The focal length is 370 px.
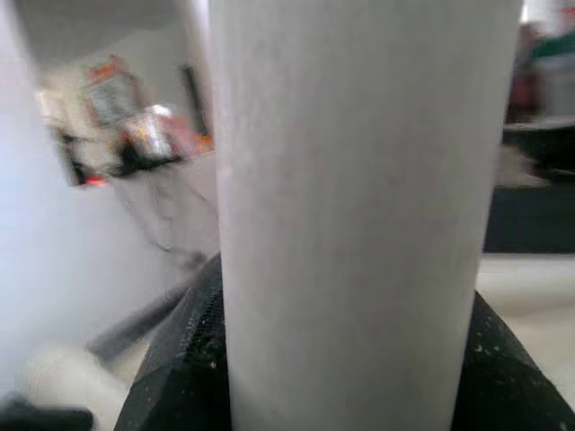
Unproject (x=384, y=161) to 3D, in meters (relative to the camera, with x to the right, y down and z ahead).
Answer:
(0.014, -0.007, 0.051)

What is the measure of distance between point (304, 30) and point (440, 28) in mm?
18

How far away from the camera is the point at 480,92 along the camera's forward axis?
0.169ft

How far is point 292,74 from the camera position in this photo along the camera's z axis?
5.0 centimetres

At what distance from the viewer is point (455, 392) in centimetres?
6.1

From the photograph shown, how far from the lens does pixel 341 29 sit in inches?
1.83

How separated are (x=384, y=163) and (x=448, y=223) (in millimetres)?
14

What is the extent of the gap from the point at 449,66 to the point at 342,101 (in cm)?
1.5

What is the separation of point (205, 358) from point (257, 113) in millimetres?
40

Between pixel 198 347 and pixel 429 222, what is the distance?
0.138 feet

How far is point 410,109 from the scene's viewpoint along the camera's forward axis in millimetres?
50

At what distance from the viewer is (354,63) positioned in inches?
1.88

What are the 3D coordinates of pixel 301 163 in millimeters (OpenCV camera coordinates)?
(2, -7, 53)

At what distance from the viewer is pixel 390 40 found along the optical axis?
47 mm

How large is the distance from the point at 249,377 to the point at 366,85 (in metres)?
0.05

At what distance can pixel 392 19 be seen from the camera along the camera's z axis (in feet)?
0.15

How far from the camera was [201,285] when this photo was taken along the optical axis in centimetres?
7.2

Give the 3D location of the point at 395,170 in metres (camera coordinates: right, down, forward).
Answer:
(0.015, -0.006, 0.052)
